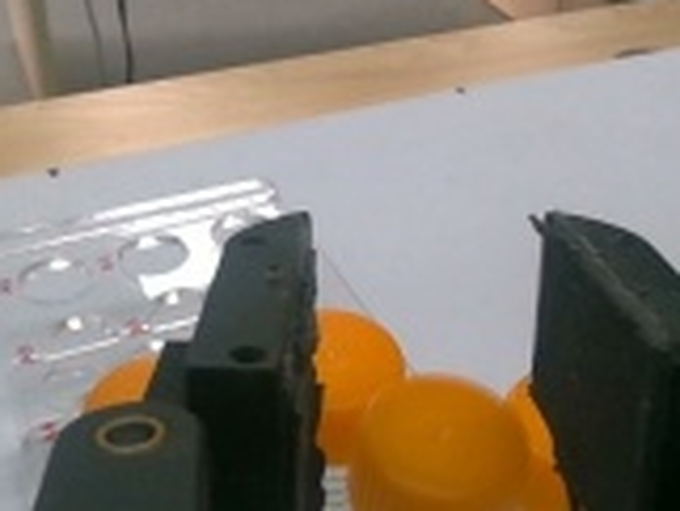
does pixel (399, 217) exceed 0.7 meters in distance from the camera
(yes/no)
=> No.
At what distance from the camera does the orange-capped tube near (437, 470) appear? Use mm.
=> About 97 millimeters.
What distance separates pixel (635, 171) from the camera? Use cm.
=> About 40.3 centimeters.
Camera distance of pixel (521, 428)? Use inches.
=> About 4.0 inches.
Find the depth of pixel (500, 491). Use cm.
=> About 9.7 centimeters.
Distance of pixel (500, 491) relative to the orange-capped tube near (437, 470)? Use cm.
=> About 0.7 centimeters.
